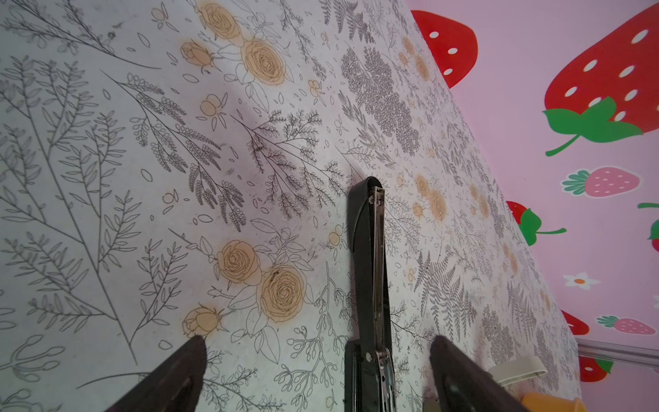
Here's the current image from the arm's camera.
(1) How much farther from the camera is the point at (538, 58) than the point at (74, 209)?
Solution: around 26.5 cm
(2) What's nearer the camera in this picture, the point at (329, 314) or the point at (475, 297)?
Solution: the point at (329, 314)
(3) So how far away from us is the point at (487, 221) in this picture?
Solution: around 43.6 cm
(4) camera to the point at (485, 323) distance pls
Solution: around 35.8 cm
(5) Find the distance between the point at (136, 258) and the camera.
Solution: around 12.9 cm
